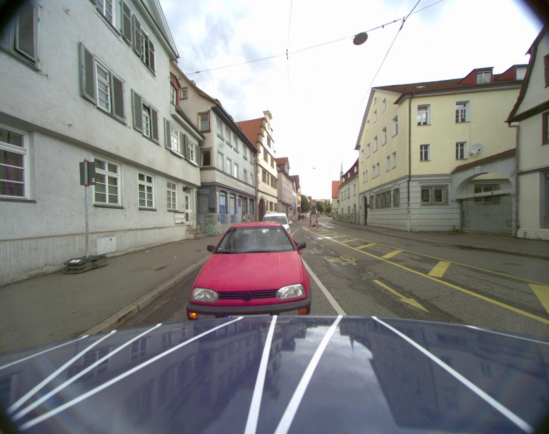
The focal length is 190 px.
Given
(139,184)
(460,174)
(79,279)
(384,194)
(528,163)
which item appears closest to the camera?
(79,279)

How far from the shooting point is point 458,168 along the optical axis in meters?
14.9

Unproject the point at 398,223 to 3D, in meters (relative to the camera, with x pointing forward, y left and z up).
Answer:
(16.96, -10.78, -0.36)

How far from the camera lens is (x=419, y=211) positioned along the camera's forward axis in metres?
15.5

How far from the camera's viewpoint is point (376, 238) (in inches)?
529

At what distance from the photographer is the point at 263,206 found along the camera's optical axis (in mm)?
27314

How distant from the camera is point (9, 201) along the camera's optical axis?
447 cm

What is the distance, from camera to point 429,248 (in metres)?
9.36

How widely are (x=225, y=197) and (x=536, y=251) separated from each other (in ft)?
56.5

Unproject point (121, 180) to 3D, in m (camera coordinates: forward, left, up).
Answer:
(7.25, 5.79, 1.44)

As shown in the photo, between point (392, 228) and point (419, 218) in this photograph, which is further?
point (392, 228)

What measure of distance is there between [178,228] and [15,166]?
6823 mm

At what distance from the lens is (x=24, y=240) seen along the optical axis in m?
4.42

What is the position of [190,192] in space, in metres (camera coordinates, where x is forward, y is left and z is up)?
(13.16, 5.78, 1.83)

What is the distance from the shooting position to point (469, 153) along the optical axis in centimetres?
1472

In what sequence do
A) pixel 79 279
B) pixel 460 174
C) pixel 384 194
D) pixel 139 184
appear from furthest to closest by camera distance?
pixel 384 194
pixel 460 174
pixel 139 184
pixel 79 279

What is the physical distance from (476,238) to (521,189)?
3.23m

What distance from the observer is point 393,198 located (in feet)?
58.4

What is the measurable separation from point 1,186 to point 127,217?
321cm

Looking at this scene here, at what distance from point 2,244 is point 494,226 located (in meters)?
25.0

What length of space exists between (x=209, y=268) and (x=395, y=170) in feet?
62.6

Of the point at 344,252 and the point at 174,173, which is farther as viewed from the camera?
the point at 174,173

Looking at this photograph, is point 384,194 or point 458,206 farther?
point 384,194
